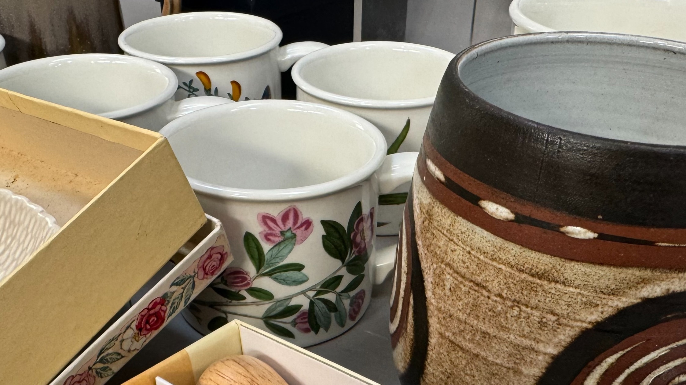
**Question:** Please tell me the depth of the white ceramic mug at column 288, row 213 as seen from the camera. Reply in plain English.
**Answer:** Maybe 31.8 centimeters.

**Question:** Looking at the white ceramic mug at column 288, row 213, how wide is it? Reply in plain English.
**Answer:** About 7.8 centimeters across.

